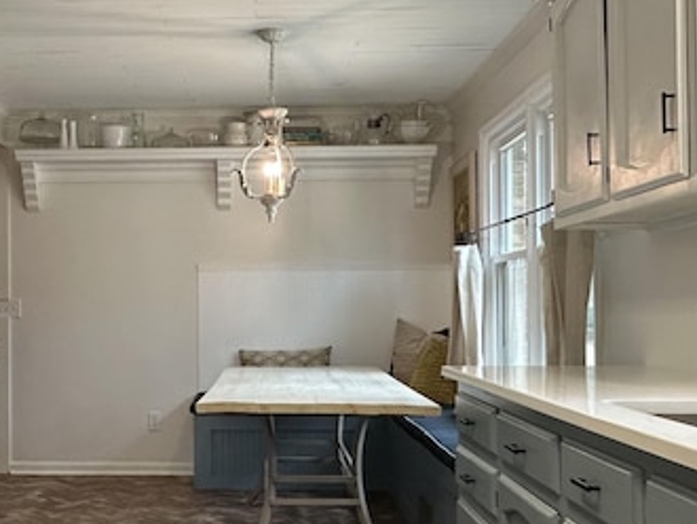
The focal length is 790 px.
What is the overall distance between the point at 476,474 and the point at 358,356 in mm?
3095

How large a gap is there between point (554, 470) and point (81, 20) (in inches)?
117

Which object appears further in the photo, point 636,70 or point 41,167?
point 41,167

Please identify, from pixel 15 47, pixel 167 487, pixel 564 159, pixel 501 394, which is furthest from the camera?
pixel 167 487

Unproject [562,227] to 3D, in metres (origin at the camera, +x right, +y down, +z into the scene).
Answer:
(0.68, -0.11, 2.74)

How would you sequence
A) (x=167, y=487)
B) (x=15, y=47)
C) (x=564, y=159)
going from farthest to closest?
(x=167, y=487) > (x=15, y=47) > (x=564, y=159)

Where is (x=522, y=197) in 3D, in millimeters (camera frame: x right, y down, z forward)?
(917, -344, 4487)

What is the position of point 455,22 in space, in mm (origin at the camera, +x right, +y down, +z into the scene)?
(495, -1153, 3980)

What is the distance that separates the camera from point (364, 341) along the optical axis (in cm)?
556

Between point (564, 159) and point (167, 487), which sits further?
point (167, 487)

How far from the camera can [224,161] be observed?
210 inches

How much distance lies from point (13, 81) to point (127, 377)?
2110 millimetres

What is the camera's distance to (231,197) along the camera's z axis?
5.45 meters

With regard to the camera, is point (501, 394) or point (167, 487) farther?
point (167, 487)

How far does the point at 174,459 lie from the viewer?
5.35 metres

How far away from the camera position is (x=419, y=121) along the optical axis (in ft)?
18.0

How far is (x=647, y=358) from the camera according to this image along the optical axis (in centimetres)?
277

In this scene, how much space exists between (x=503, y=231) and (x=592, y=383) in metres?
2.54

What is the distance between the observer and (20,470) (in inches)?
205

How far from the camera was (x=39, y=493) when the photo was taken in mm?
4671

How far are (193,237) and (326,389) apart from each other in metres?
2.22

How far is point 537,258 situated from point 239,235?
2.27 meters

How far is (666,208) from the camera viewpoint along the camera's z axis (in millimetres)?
2304
